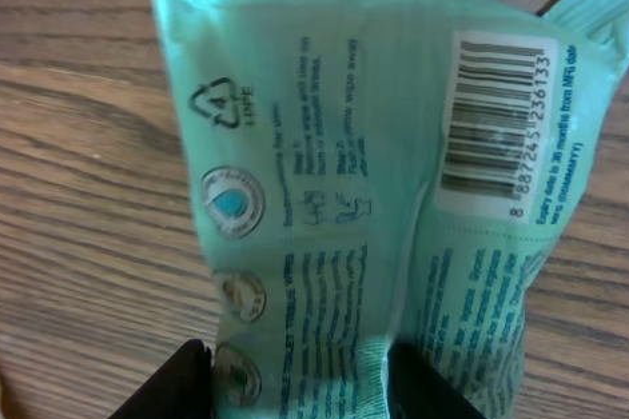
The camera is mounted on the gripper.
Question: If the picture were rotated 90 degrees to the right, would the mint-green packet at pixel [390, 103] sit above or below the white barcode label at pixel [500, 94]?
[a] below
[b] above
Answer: b

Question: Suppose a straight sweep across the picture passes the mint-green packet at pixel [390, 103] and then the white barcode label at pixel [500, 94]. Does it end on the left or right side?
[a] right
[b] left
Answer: a

